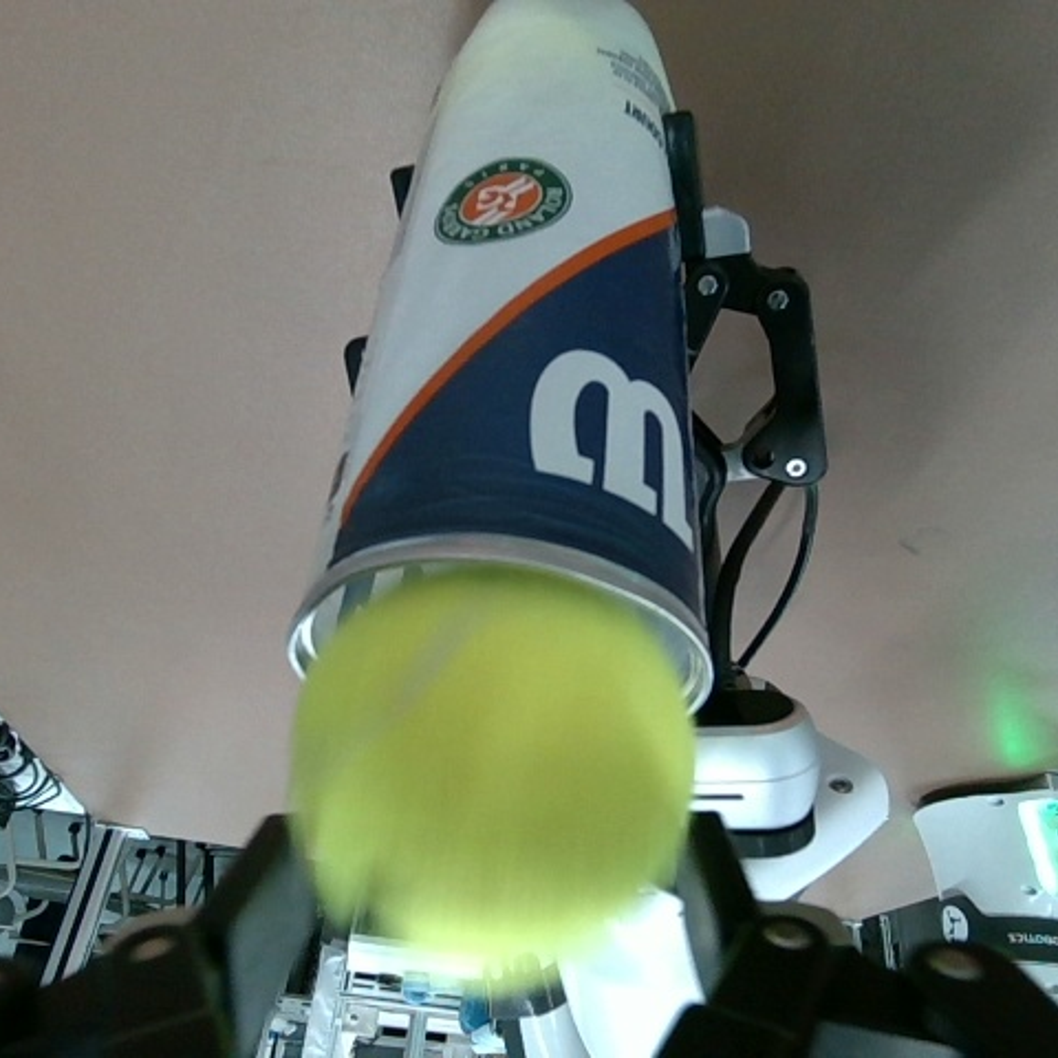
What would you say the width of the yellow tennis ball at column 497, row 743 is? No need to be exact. Maybe 57 millimeters.
